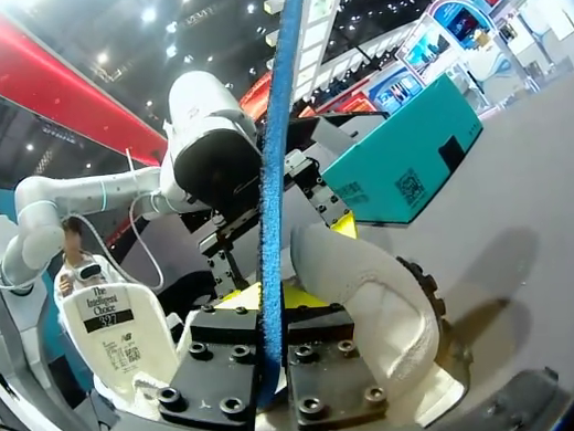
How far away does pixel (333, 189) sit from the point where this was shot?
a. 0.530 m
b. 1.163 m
a
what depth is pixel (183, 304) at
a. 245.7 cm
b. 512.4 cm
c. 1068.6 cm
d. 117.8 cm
a
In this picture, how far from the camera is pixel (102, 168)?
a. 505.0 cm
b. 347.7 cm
a
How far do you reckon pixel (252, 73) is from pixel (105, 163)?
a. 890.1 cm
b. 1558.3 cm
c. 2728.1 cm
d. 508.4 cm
d
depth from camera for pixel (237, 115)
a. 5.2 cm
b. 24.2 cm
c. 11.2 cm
b
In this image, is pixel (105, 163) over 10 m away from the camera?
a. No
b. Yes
a
